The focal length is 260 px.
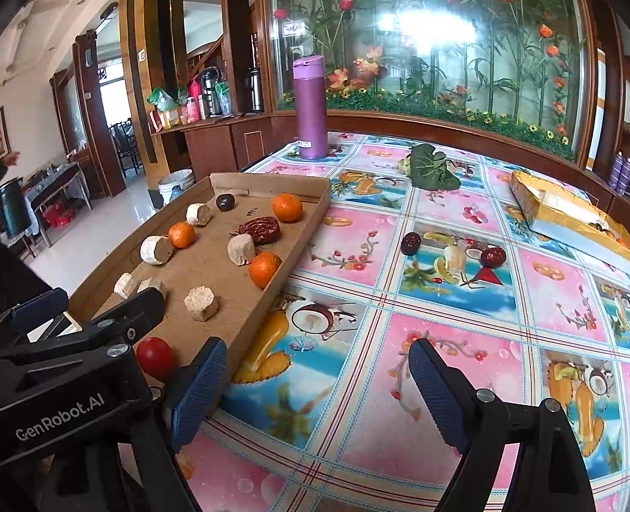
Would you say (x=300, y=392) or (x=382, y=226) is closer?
(x=300, y=392)

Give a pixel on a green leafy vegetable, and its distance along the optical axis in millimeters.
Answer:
[432, 170], 388 millimeters

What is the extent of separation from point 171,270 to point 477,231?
0.373m

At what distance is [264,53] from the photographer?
1138 millimetres

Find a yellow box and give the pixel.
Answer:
(573, 217)

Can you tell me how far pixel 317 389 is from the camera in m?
0.159

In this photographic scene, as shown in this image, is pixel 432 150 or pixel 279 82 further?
pixel 279 82

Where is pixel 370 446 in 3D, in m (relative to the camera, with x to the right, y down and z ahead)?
(0.034, 0.114, 0.124)

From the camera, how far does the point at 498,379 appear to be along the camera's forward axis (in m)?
0.145

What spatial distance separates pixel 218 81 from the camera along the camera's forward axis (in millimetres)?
1412

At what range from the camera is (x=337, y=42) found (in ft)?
3.403

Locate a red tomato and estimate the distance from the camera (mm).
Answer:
[155, 357], 151 mm

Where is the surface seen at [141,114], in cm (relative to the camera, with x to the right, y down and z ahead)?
(-143.0, -118.8, 158.0)

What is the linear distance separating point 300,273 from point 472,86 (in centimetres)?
136.8

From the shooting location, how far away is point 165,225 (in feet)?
1.034

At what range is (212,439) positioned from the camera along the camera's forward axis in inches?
5.05

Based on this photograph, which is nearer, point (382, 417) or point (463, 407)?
point (463, 407)

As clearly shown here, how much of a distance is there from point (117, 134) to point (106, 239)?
243.0cm

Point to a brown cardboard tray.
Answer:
[309, 213]

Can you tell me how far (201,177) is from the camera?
165.4cm
